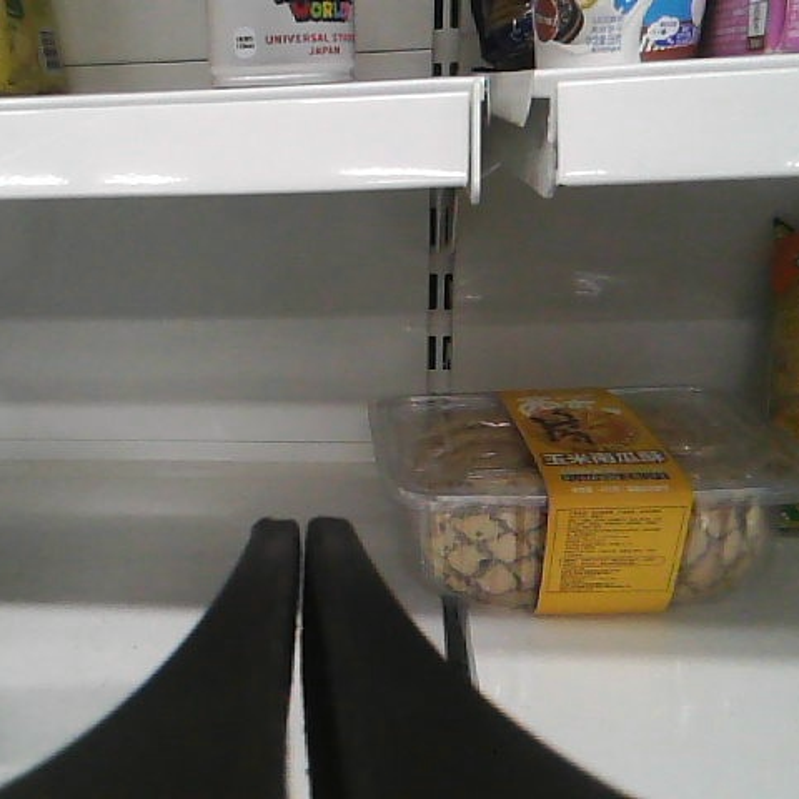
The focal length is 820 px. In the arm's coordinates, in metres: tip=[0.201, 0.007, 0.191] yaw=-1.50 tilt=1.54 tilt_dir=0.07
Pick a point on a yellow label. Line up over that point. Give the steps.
Yellow label: at (571, 498)
Where the gripper would land: below the image
Gap right in the image ≈ 0.135 m
Gap up in the image ≈ 0.266 m
Image right, in the arm's axes = (cos(yaw), sin(yaw)) = (cos(-1.50), sin(-1.50)) = (0.071, -0.997)
Image up, in the arm's axes = (-sin(yaw), cos(yaw)) = (0.997, 0.071)
Move = gap right * image right + gap up * image up = 0.135 * (0.071, -0.997) + 0.266 * (0.997, 0.071) = (0.275, -0.116) m
New position = tip + move = (0.201, 0.007) + (0.275, -0.116) = (0.476, -0.109) m
Distance to move = sqrt(0.275^2 + (-0.116)^2) = 0.298 m
Lined up before the move (within 0.02 m)? 0.298 >= 0.02, so no
